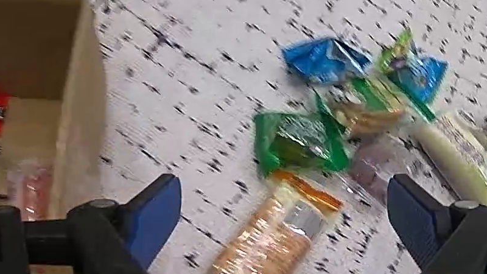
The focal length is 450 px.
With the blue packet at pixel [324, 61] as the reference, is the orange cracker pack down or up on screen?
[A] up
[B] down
B
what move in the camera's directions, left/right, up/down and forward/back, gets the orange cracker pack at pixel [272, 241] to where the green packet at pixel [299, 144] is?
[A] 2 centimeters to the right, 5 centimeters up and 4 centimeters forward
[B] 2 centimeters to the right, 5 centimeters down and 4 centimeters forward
A
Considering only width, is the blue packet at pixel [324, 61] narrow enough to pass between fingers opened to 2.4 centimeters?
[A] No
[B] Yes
A
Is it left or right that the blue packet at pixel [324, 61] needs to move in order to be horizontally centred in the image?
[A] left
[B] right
A
